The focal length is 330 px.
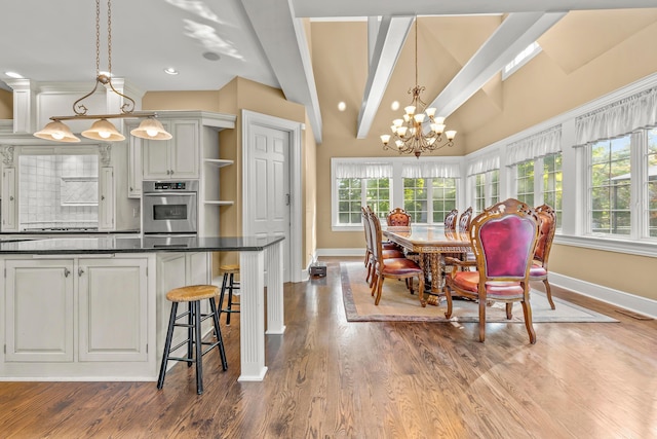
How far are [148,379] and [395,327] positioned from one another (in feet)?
6.52

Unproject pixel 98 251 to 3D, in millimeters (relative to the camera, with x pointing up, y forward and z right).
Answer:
(-187, 1932, -1351)

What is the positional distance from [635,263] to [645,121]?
1462 mm

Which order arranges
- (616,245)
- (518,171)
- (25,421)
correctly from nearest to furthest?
(25,421) → (616,245) → (518,171)

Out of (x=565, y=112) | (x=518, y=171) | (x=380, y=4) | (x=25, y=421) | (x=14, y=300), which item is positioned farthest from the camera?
(x=518, y=171)

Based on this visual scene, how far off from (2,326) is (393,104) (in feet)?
22.7

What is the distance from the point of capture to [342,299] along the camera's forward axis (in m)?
3.99

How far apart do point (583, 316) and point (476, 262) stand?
1.55m

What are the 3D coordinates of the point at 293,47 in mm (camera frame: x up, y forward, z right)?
(1711, 3289, -354)

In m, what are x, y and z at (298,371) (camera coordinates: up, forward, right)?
(-1.01, 2.19, -0.20)

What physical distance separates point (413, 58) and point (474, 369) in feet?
18.9

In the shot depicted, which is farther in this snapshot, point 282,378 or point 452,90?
point 452,90

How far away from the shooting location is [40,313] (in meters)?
2.08

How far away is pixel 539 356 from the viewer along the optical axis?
7.90 ft

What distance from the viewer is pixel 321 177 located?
7.90m

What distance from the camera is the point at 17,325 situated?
6.82ft

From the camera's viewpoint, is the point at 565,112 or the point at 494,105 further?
the point at 494,105

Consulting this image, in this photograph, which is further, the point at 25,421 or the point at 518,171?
the point at 518,171

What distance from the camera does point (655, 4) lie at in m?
2.71

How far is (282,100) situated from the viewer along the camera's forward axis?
488cm

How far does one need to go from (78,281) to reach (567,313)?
4270 mm

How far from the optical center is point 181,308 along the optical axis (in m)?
2.42

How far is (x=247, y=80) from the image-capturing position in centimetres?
450
